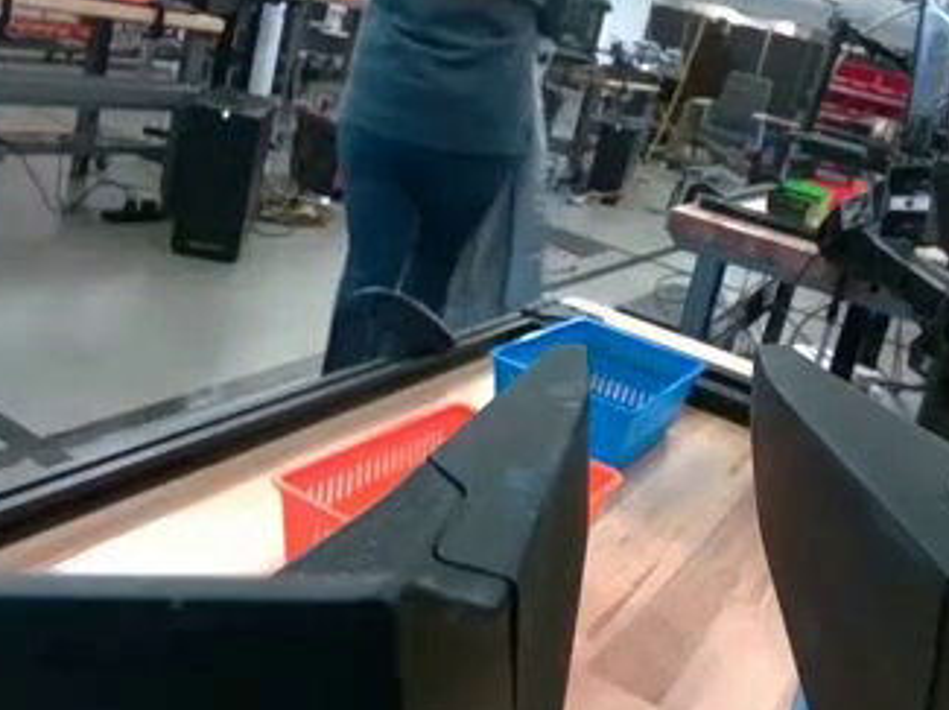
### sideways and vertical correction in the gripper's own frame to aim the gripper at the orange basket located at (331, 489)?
137 millimetres left and 217 millimetres down

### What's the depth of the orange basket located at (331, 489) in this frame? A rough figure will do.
455 millimetres

